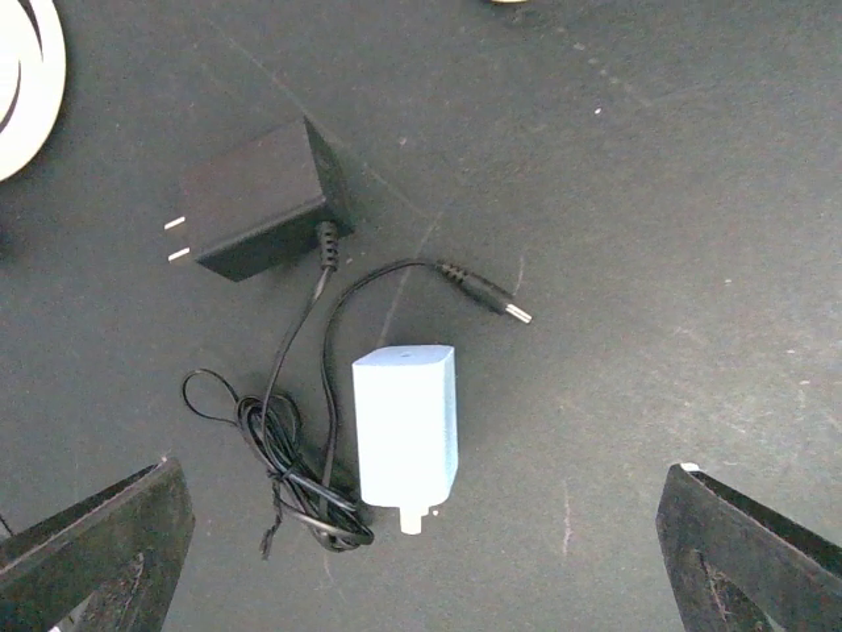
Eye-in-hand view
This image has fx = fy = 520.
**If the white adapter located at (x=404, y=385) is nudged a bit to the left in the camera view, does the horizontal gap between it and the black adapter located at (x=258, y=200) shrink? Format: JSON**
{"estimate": "yes"}

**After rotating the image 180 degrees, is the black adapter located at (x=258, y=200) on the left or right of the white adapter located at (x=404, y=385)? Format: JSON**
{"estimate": "right"}

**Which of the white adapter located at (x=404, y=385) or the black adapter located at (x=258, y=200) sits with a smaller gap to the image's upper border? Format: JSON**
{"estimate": "the black adapter"}

